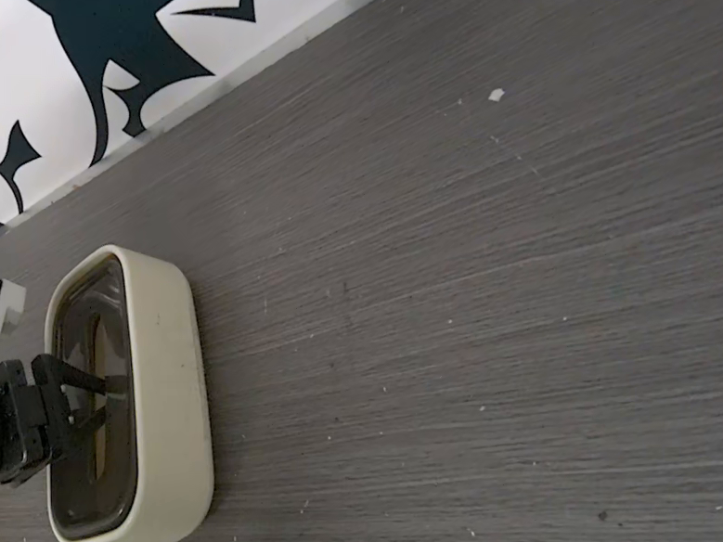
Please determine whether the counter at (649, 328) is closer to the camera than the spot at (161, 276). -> yes
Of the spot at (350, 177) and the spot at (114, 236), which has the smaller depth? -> the spot at (350, 177)
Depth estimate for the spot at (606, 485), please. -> 0.320m
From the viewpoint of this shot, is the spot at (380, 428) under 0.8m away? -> yes
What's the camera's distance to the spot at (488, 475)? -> 0.344m
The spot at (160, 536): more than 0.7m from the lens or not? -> no
